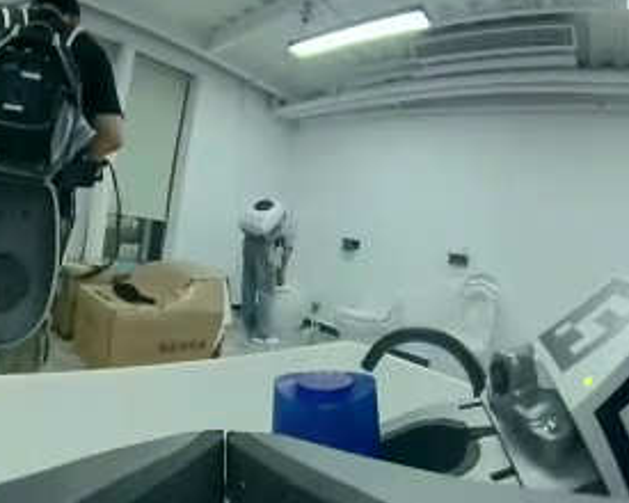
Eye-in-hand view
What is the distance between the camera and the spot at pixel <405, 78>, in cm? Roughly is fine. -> 342 cm, roughly.
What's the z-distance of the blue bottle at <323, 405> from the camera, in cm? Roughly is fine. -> Maybe 16 cm.
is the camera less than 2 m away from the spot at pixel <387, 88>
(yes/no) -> No.
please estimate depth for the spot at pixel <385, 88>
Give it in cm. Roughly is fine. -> Approximately 351 cm.
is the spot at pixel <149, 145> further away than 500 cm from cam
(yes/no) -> No.
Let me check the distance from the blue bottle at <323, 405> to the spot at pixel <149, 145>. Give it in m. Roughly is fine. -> Approximately 3.76 m.
